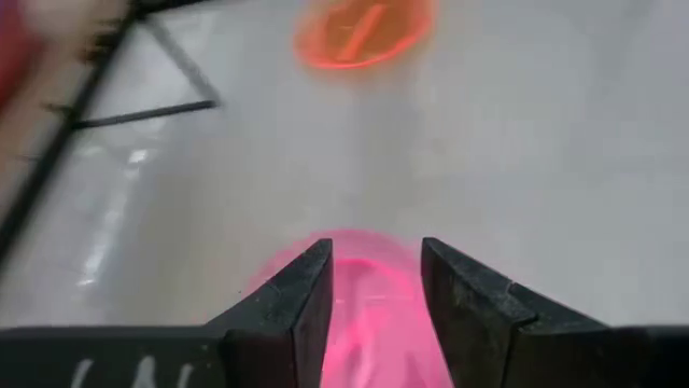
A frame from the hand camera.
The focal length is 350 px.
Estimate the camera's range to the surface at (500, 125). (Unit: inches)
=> The surface at (500, 125) sits about 11.1 in away.
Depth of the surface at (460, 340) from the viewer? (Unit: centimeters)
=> The depth is 7.7 cm.
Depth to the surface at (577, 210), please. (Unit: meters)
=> About 0.234 m from the camera.
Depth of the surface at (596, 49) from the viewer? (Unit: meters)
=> Close to 0.291 m.
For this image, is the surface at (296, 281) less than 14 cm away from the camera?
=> yes
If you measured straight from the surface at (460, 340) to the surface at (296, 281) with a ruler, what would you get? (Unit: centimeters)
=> Roughly 3.9 cm.
